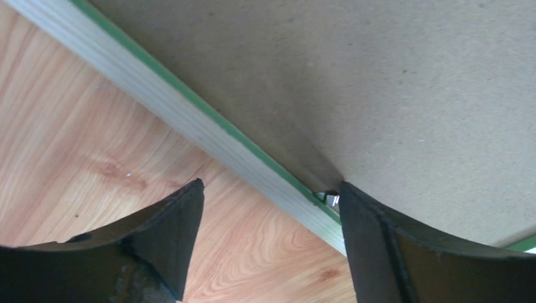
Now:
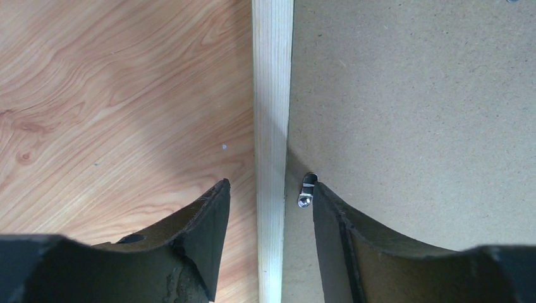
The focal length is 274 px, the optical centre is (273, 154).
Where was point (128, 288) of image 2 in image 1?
on the gripper
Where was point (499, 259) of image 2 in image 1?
on the gripper
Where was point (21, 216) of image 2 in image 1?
out of view
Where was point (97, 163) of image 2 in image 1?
out of view
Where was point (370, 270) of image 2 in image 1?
on the gripper
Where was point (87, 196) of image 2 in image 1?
out of view
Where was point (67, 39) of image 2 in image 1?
out of view
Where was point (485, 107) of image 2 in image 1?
out of view
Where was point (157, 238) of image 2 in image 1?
on the gripper
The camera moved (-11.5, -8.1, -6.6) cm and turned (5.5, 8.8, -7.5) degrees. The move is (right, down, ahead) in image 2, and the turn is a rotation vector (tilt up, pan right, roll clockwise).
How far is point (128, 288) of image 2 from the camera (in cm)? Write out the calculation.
Match in image 1: it moves with the camera, so can't triangulate
Depth by eye ≈ 4.8 cm
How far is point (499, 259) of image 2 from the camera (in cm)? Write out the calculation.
Match in image 1: it moves with the camera, so can't triangulate
Depth by eye ≈ 3.3 cm
